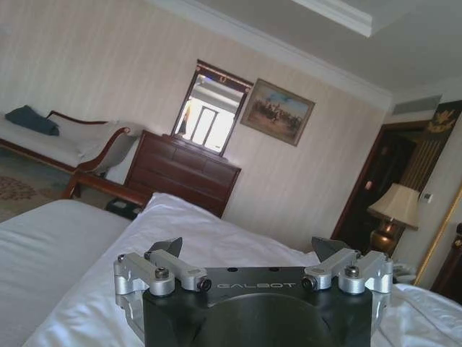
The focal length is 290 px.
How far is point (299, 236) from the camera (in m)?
3.849
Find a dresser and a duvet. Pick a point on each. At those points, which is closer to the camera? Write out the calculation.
Dresser: at (183, 174), depth ≈ 318.0 cm
Duvet: at (209, 242), depth ≈ 126.6 cm
Comparison: 126.6 < 318.0
Closer: duvet
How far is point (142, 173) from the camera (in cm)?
313.9
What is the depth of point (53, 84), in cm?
336.0
